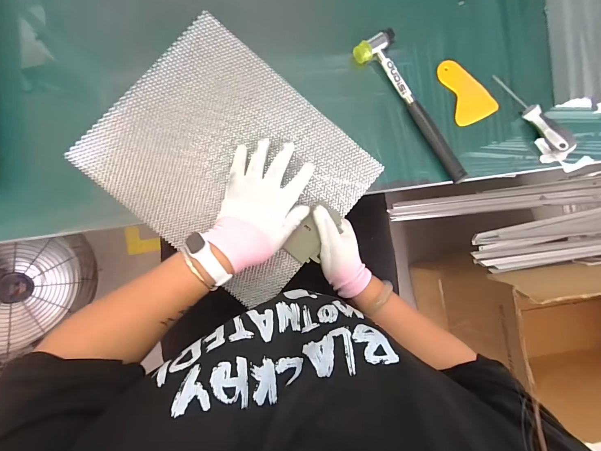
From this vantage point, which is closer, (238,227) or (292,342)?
(292,342)

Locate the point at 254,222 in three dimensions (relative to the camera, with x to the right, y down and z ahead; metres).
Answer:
(-0.059, -0.004, 0.394)

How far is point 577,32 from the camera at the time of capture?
1.452 ft

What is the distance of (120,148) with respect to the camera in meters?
0.404

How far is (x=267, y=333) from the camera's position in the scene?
0.296 m

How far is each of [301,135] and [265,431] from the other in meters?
0.351

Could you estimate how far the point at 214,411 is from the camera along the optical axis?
9.06 inches

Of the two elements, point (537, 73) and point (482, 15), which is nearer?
point (537, 73)

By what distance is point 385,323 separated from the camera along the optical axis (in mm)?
410

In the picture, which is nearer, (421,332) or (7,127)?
(421,332)

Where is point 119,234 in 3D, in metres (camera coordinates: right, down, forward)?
(-0.636, 0.031, 1.071)

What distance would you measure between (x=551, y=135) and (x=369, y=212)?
315 mm

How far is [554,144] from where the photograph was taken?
1.520 feet

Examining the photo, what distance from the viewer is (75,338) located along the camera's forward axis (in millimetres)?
312

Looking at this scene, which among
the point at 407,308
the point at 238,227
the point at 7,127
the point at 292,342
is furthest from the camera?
the point at 7,127

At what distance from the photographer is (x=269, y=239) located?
38.6cm

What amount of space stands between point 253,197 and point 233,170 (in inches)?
1.73

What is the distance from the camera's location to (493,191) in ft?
2.217

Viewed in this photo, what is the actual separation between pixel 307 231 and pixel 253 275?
9.7cm

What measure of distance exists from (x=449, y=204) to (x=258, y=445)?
614mm

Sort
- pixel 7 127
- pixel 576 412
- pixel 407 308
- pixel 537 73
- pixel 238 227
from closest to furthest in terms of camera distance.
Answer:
pixel 238 227
pixel 407 308
pixel 537 73
pixel 7 127
pixel 576 412

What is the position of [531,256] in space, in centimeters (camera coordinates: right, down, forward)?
(50.0, 6.8, 67.3)

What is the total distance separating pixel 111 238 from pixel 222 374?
3.287ft
